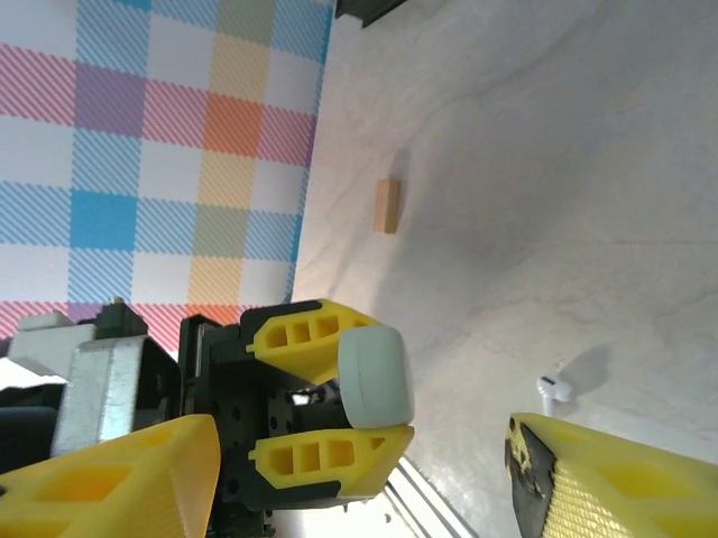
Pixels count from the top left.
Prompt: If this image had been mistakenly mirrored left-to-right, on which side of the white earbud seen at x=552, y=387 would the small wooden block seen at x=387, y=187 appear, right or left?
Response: Right

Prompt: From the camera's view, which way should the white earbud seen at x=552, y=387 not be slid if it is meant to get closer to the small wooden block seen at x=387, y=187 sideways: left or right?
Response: Right

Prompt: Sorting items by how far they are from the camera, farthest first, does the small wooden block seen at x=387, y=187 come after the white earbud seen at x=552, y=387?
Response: No

